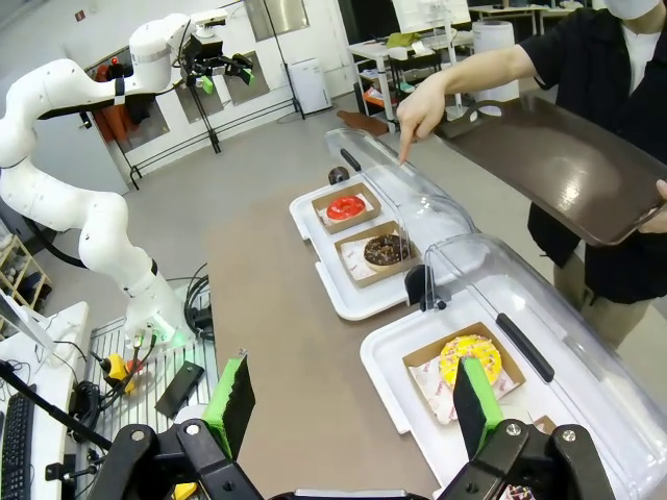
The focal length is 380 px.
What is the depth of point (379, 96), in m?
3.116
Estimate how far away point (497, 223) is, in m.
2.004
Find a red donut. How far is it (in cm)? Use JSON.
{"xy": [346, 207], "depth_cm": 87.9}
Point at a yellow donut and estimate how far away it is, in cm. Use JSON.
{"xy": [464, 346], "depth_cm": 53.9}
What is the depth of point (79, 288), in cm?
239.9
